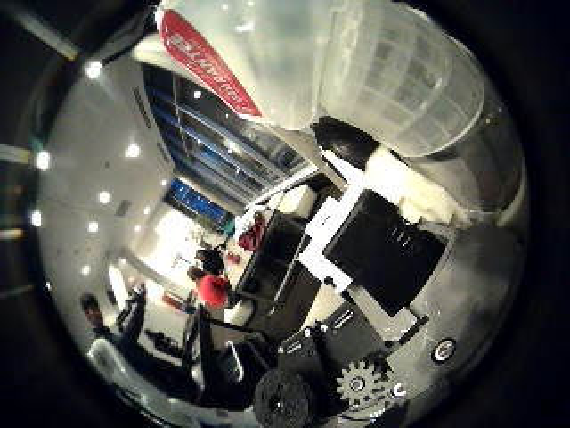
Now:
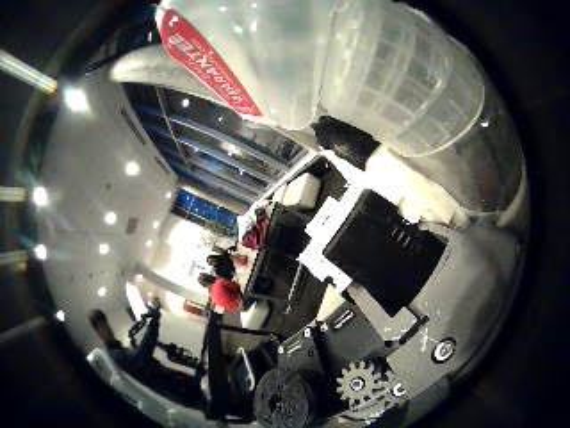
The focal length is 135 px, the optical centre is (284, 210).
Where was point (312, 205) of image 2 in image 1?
[307, 215]
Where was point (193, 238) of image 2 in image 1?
[181, 229]
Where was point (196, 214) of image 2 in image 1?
[187, 206]
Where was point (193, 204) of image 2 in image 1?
[186, 195]
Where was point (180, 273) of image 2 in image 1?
[164, 263]
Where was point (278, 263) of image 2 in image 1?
[266, 266]
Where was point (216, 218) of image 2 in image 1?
[206, 213]
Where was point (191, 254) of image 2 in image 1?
[177, 245]
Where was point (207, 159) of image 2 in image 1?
[207, 153]
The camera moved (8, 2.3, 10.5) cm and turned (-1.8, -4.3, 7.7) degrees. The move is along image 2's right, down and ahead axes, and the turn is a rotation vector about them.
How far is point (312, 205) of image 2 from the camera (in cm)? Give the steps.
Match in image 1: (307, 215)
Lens distortion: small
Corrected for the turn = (307, 215) rotated by (1.8, 4.3, -7.7) degrees = (318, 207)
Parallax in x = 318 - 312 = 6 px, too small to triangulate
Estimated depth ≈ 171.2 cm
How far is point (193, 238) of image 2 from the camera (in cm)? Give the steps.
Match in image 1: (181, 229)
Lens distortion: too large to triangulate
Estimated depth ≈ 521.3 cm
